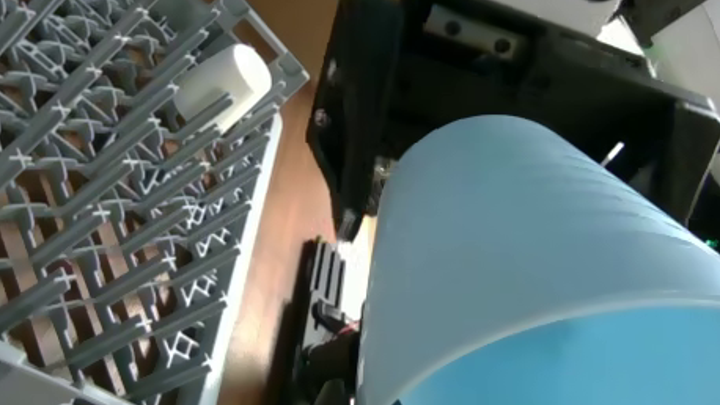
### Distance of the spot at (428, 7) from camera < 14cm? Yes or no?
no

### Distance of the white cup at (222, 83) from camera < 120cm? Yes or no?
yes

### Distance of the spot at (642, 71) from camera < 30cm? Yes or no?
yes

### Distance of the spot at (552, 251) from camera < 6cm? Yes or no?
no

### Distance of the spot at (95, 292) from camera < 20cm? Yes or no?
no

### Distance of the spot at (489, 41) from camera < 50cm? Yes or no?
yes

